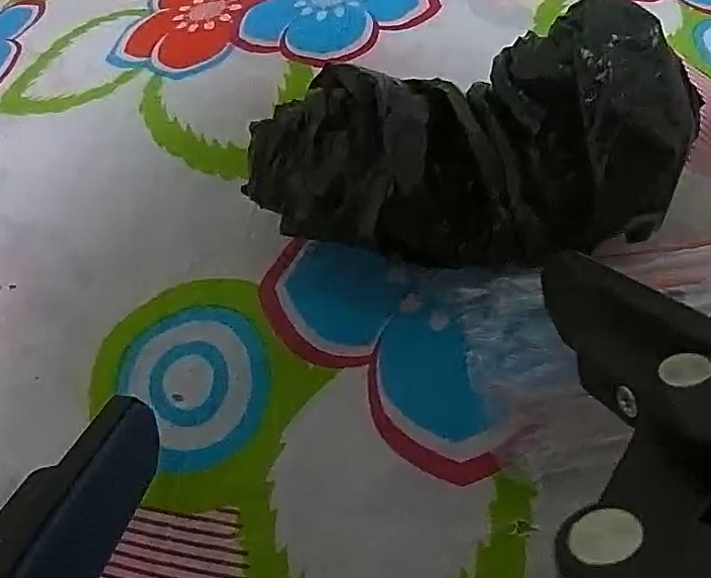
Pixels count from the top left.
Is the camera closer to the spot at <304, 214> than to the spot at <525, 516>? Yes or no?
no
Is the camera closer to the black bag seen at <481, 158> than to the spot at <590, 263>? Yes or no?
no
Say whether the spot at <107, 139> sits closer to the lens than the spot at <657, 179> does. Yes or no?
no
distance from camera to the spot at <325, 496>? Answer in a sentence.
The spot at <325, 496> sits about 12.0 cm away.
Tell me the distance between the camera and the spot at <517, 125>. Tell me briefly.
Around 12.6 cm.
